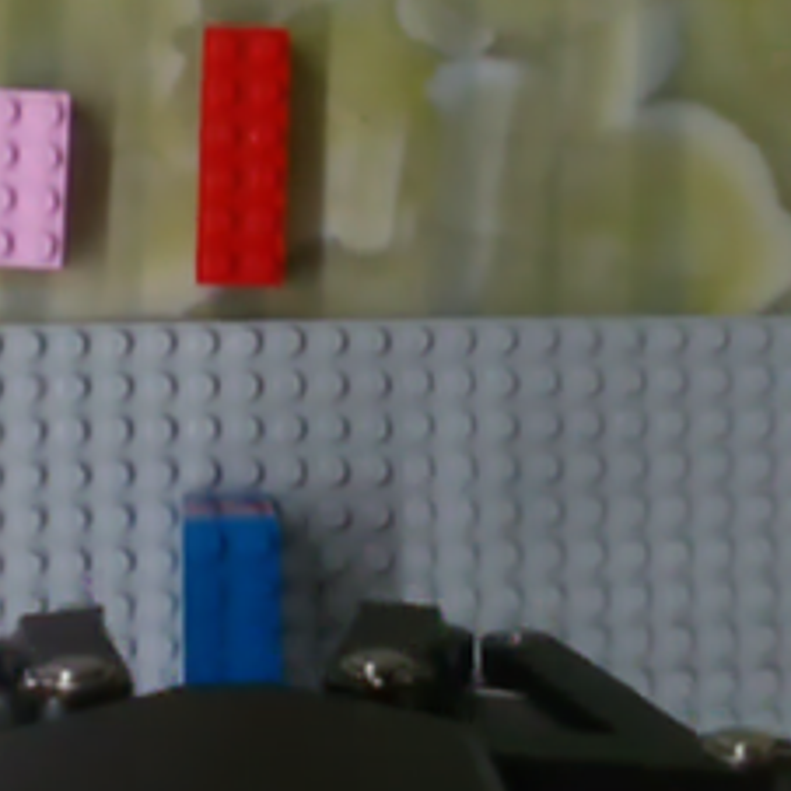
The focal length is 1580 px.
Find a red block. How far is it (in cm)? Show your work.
Pixel: (243, 50)
Edge pixels: (240, 286), (248, 30)
Size in pixels = √((248 − 240)² + (286 − 30)²) = 256 px
Actual size ≈ 4.6 cm
Distance = focal length × actual size / size in pixels = 1580 × 4.6 / 256 = 28.4 cm
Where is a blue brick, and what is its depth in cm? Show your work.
Pixel: (229, 537)
Edge pixels: (183, 589), (281, 589)
Size in pixels = 281 − 183 = 98 px
Actual size ≈ 1.6 cm
Distance = focal length × actual size / size in pixels = 1580 × 1.6 / 98 = 25.8 cm
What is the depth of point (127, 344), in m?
0.287
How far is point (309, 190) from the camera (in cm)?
29.3
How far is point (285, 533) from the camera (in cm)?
28.8
